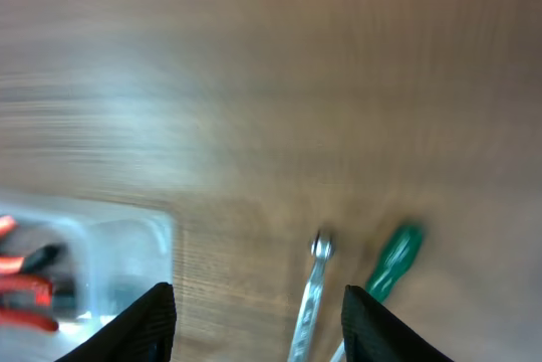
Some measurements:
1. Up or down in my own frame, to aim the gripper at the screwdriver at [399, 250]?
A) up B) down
B) down
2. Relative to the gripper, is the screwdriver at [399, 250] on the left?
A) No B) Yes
A) No
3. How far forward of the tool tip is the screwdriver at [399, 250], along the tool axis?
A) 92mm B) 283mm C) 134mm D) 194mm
A) 92mm
